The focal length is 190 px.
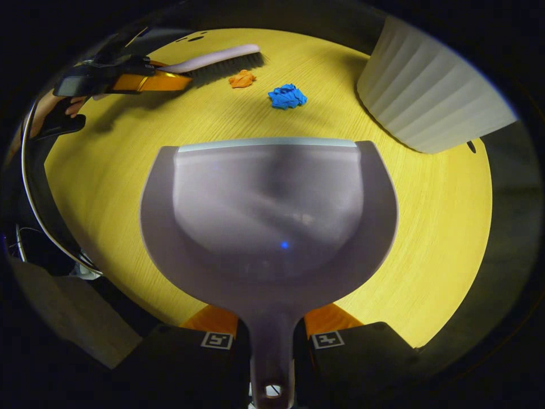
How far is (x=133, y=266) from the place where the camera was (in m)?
0.156

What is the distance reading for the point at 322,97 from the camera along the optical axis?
0.188m

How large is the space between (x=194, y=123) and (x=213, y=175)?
3.64 inches

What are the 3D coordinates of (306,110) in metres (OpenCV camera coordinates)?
(0.040, -0.126, 0.185)

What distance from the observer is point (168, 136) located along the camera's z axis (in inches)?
6.99

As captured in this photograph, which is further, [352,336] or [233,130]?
[233,130]

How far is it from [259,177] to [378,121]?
17.3 centimetres

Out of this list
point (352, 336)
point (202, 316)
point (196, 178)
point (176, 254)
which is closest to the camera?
point (352, 336)

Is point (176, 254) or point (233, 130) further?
point (233, 130)

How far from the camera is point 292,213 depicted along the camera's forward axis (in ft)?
0.493

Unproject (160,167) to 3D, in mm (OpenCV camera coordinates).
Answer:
(-97, -38, 133)

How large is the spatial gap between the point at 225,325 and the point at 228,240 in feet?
0.261

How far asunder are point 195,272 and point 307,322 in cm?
8.7

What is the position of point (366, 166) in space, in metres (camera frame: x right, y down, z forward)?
(0.087, -0.040, 0.149)

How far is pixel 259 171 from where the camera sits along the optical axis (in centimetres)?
15.6

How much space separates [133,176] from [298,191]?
0.194m

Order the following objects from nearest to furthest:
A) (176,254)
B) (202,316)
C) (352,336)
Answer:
1. (352,336)
2. (202,316)
3. (176,254)

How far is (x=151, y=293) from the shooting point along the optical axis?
0.152 meters

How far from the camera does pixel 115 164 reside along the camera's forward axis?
17.3 centimetres

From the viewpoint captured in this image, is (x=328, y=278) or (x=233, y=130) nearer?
(x=328, y=278)

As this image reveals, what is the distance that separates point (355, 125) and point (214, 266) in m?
0.227

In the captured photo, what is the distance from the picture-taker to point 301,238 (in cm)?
14.5

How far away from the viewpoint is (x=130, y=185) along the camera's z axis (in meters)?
0.169
